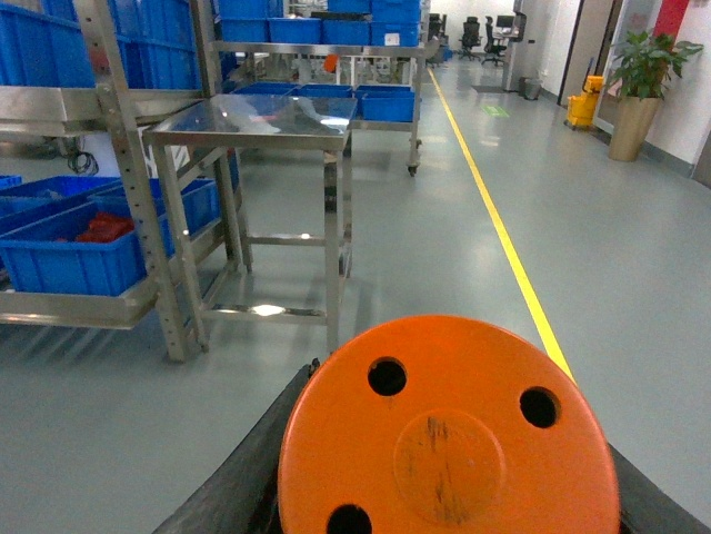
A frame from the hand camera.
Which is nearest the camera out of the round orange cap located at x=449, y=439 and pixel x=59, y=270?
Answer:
the round orange cap located at x=449, y=439
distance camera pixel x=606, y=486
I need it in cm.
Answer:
6.5 centimeters
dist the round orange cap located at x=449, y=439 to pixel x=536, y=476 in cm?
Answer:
1.4 centimeters
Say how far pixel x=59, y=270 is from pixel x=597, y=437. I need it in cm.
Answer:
148.4 centimeters
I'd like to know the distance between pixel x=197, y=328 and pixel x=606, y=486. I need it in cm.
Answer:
161.6 centimeters
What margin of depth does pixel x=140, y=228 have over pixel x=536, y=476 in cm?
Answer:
120.1 centimeters
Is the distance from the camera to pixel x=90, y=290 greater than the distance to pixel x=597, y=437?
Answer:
yes
